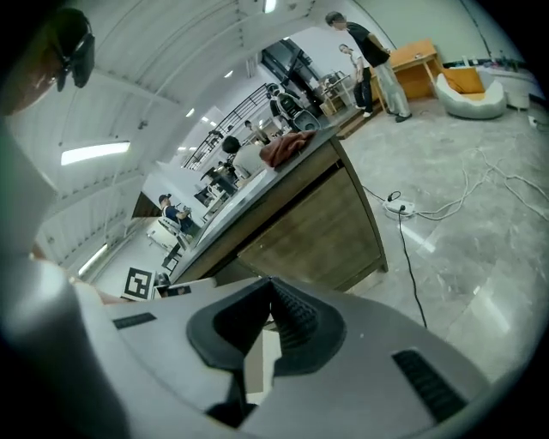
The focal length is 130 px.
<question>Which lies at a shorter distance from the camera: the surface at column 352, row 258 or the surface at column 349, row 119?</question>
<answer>the surface at column 352, row 258</answer>
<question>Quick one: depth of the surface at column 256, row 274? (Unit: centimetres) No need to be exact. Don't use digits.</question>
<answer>thirty-eight centimetres</answer>
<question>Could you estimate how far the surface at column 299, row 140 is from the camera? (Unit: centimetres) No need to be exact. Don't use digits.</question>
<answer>twenty-seven centimetres</answer>
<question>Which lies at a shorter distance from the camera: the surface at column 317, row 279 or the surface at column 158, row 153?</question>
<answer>the surface at column 317, row 279</answer>
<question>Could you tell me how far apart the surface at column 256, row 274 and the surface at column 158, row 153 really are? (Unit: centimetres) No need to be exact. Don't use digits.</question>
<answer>four hundred seventeen centimetres</answer>
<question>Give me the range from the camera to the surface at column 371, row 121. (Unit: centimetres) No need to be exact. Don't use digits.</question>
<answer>one hundred seventy-nine centimetres</answer>
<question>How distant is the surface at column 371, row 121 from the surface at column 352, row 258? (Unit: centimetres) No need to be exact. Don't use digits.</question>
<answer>two hundred eighty-seven centimetres</answer>
